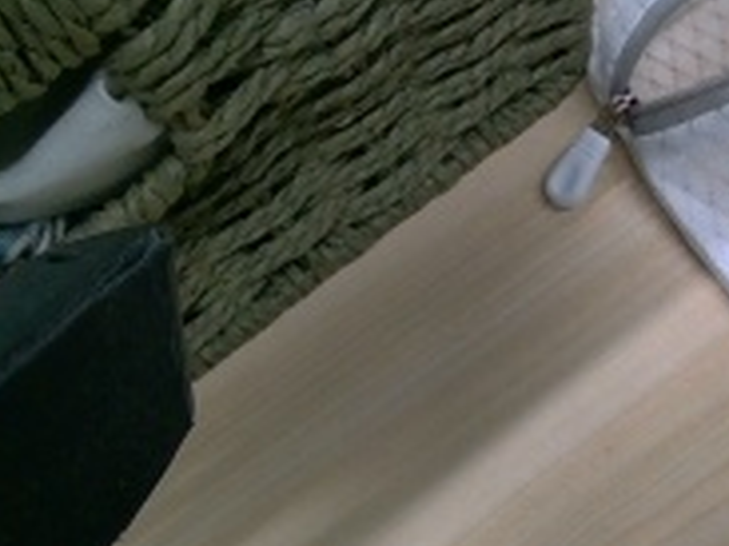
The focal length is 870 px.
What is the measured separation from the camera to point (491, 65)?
0.19m

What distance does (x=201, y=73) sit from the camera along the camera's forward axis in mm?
138

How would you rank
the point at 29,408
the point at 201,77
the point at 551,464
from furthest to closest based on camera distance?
the point at 551,464
the point at 201,77
the point at 29,408

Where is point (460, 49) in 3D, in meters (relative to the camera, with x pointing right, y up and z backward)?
(0.020, 0.047, -0.181)

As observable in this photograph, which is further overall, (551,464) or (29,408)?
(551,464)

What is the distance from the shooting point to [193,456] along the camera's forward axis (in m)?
0.21

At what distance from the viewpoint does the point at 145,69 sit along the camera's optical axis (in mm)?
132

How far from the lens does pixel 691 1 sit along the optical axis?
0.21m

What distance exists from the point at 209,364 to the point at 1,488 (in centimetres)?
14.6

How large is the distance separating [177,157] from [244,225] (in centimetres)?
3.5

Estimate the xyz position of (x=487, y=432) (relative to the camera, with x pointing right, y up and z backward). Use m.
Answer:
(0.029, -0.036, -0.197)

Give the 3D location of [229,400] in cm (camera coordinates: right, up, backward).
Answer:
(-3.0, -3.0, -21.6)

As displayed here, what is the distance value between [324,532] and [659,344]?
87 millimetres

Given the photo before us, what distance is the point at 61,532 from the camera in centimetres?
7.8

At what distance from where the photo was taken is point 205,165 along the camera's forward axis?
156 mm

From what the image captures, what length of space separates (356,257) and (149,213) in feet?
0.23

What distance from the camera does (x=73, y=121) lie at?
0.13 m

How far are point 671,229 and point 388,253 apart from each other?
0.07 meters

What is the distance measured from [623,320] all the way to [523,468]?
0.135 feet

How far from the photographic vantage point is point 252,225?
0.19 metres

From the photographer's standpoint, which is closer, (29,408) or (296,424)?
(29,408)

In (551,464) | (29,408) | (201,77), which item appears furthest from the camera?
(551,464)

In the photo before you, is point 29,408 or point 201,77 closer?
point 29,408
